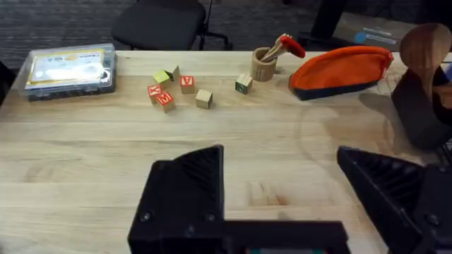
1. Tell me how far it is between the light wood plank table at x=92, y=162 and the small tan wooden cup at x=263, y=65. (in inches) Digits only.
16.6
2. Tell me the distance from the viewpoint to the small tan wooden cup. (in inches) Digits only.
23.0
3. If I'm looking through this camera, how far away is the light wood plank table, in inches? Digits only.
20.5
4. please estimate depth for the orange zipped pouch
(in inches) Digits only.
22.6
